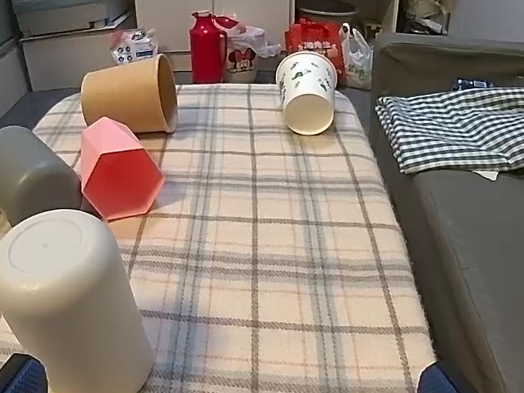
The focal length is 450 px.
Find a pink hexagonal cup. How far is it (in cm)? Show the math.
Pixel: (124, 181)
Opposite edges: (83, 194), (144, 149)
Size in the image = sqrt((144 - 83)^2 + (194 - 149)^2) = 76 px
True size: about 6.1 cm
Distance = focal length * true size / size in the image = 450 * 6.1 / 76 = 36.1 cm
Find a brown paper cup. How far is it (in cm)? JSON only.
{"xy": [135, 93], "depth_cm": 42.8}
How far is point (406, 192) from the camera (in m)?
0.820
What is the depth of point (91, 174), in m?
0.337
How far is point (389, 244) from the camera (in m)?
0.339
